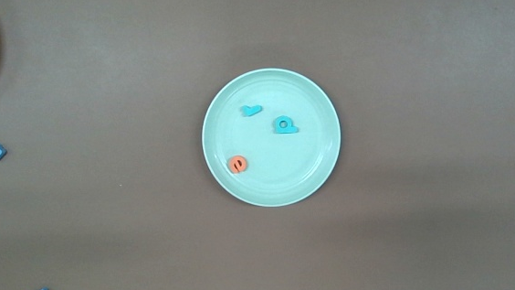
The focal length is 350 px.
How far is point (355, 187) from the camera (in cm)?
54.6
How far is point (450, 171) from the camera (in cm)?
54.0
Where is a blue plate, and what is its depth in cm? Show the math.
Location: (272, 119)
Opposite edges: (202, 137), (340, 137)
Size in the image = 340 - 202 = 138 px
Real size ≈ 19.7 cm
Distance = focal length * real size / size in the image = 350 * 19.7 / 138 = 50.0 cm
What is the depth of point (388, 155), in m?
0.54
